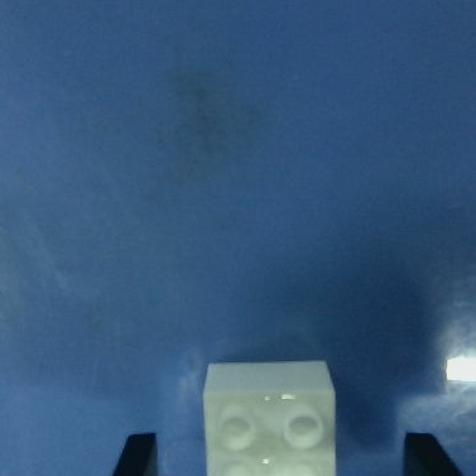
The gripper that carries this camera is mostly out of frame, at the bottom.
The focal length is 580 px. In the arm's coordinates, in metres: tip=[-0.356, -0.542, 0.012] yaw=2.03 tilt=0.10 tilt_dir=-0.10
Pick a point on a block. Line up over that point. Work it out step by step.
Block: pixel (268, 410)
Spot straight below the gripper: (284, 455)
Error right in the picture ≈ -0.005 m
Error up in the picture ≈ 0.017 m
Picture right, in the arm's axes = (cos(yaw), sin(yaw)) = (cos(2.03), sin(2.03)) = (-0.443, 0.896)
Picture up, in the arm's axes = (-sin(yaw), cos(yaw)) = (-0.896, -0.443)
Move = error right × picture right + error up × picture up = -0.005 × (-0.443, 0.896) + 0.017 × (-0.896, -0.443) = (-0.013, -0.012) m
Target = tip + move = (-0.356, -0.542) + (-0.013, -0.012) = (-0.369, -0.554) m
Length of the move = √((-0.013)² + (-0.012)²) = 0.018 m
Lined up before the move (within 0.02 m)? 0.018 < 0.02, so yes
